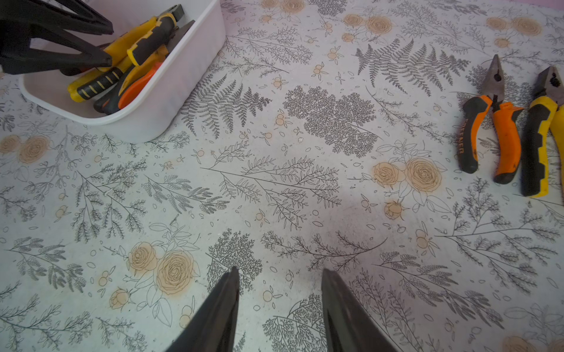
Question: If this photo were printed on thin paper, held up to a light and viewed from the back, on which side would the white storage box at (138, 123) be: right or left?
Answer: Right.

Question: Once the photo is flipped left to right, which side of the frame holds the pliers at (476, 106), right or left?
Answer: Left.

